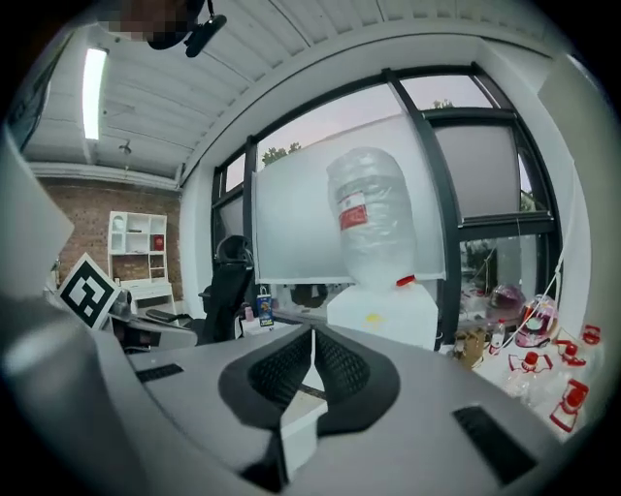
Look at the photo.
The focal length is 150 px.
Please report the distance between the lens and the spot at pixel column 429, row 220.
It's 715 mm away.
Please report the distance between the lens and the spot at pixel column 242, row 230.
It's 1644 mm away.
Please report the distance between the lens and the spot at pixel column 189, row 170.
It's 1887 mm away.
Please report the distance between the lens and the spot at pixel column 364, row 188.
It's 385 mm away.
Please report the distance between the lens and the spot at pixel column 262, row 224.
It's 1480 mm away.
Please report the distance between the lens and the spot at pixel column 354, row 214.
It's 411 mm away.
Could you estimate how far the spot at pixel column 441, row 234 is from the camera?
676 mm from the camera.
